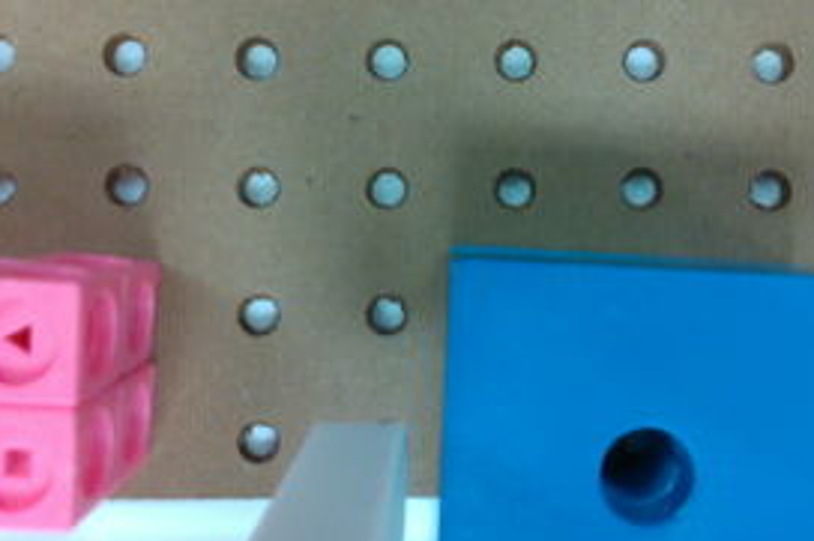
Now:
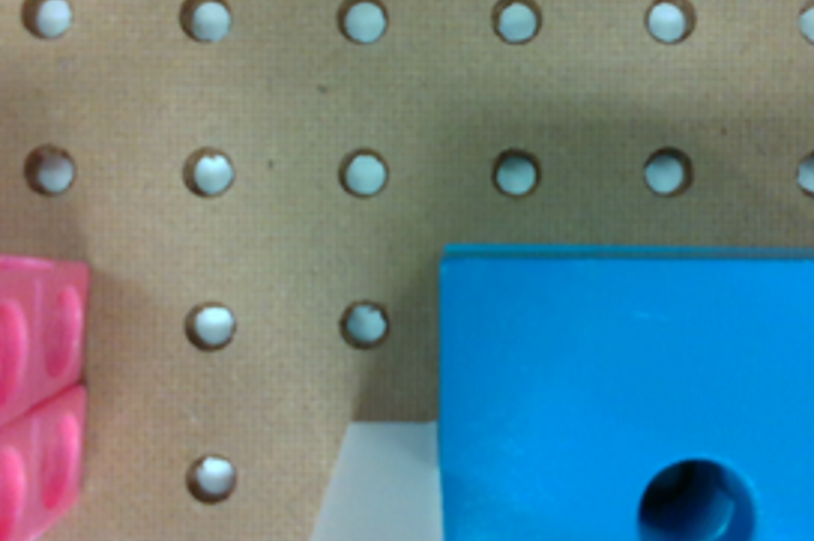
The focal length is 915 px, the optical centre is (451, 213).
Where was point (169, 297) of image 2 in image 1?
[224, 291]
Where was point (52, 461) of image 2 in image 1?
[130, 425]
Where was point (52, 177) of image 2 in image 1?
[128, 191]
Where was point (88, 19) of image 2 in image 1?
[159, 60]
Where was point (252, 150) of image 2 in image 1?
[294, 169]
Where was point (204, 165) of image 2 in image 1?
[254, 181]
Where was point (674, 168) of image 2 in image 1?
[648, 185]
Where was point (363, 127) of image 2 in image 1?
[387, 149]
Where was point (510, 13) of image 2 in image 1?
[510, 55]
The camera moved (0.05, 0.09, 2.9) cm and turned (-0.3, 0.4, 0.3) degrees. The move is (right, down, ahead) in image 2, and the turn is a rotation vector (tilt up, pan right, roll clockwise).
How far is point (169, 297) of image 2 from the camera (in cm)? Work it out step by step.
Match in image 1: (224, 291)
Lens distortion: small
Corrected for the turn = (224, 291) rotated by (0.3, -0.4, -0.3) degrees = (218, 288)
Disparity in x = 218 - 169 = 49 px
Pixels from centre = 218 - 451 = -233 px
Depth = (focal length * move right - pixels from centre * move ahead) / disparity = (915 * 0.05 - (-233) * 2.9) / 49 = (45.75 - (-675.7)) / 49 = 721.45 / 49 = 14.7 cm
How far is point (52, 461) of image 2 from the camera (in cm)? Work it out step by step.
Match in image 1: (130, 425)
Lens distortion: small
Corrected for the turn = (130, 425) rotated by (0.3, -0.4, -0.3) degrees = (124, 422)
Disparity in x = 124 - 52 = 72 px
Pixels from centre = 124 - 451 = -327 px
Depth = (focal length * move right - pixels from centre * move ahead) / disparity = (915 * 0.05 - (-327) * 2.9) / 72 = (45.75 - (-948.3)) / 72 = 994.05 / 72 = 13.8 cm
